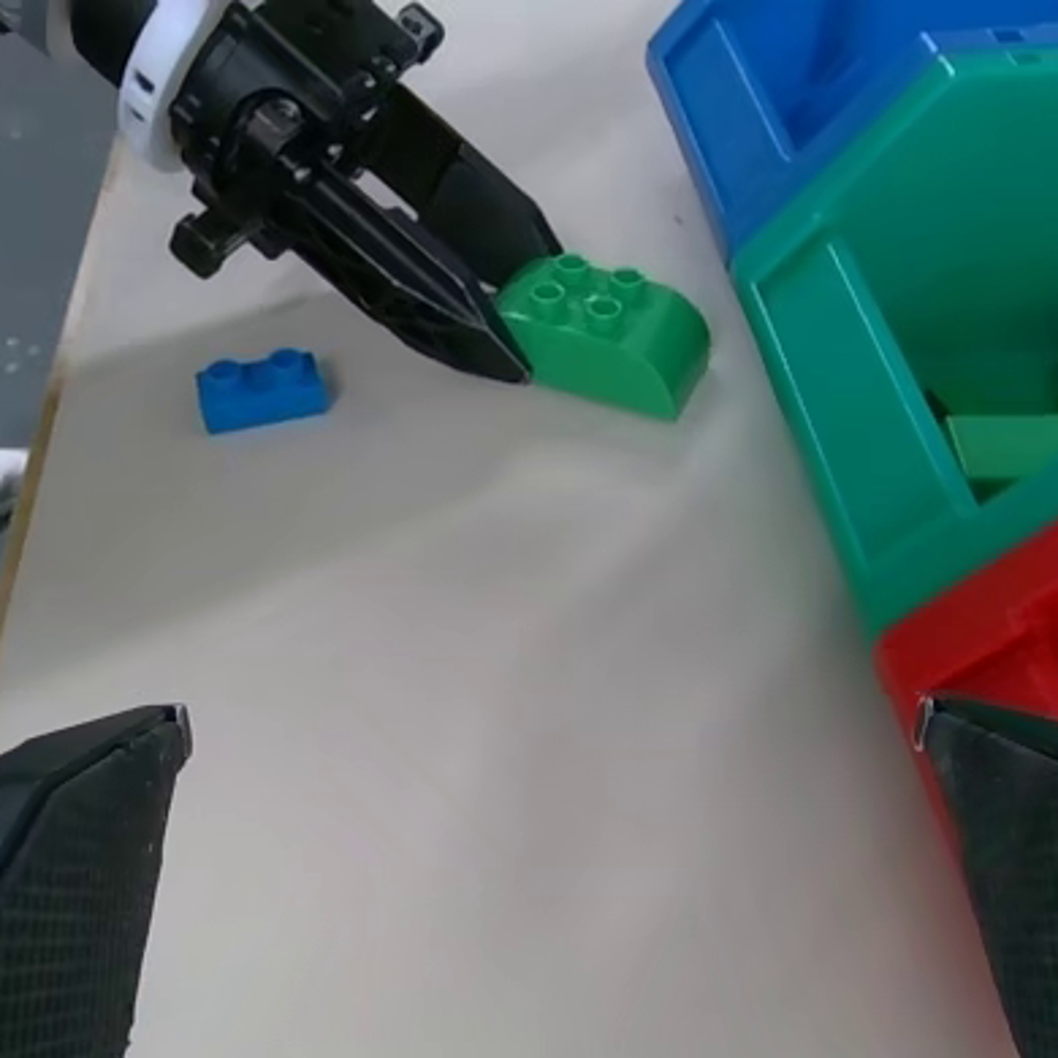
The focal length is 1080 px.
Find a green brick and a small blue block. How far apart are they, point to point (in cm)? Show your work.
Green brick: at (606, 337), depth: about 27.5 cm
Small blue block: at (242, 394), depth: about 28.0 cm
Difference across the image: about 9.5 cm
Depth difference = 28.0 - 27.5 = 0.5 cm
Total distance = sqrt(difference across the image^2 + depth difference^2) = sqrt(9.5^2 + 0.5^2) = 9.5 cm
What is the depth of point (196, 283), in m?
0.332
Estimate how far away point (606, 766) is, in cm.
22.5
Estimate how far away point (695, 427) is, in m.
0.285
